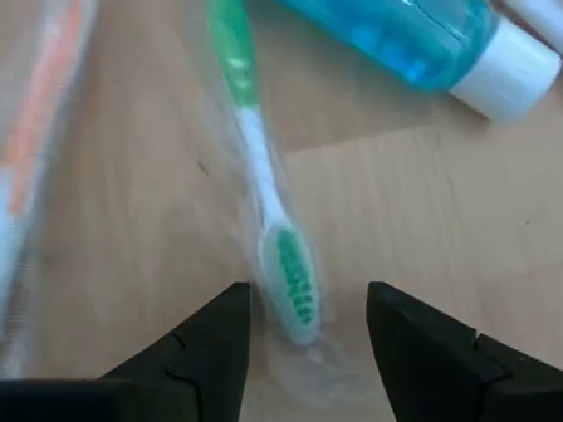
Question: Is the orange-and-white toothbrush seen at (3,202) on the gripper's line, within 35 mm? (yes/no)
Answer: no

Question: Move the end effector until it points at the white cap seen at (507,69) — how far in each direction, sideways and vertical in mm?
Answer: You'd go 56 mm right and 58 mm up.

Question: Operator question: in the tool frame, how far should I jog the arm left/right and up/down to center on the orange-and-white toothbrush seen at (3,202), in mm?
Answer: It's 83 mm left and 24 mm up in the gripper's frame.

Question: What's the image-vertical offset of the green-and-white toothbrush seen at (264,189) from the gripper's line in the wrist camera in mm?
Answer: You need 25 mm up.

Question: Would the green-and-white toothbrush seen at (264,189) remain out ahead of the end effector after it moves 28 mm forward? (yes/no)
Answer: no

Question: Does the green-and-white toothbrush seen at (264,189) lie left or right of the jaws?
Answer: My answer: left.

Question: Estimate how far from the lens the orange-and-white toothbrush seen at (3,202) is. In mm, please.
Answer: Around 110 mm.

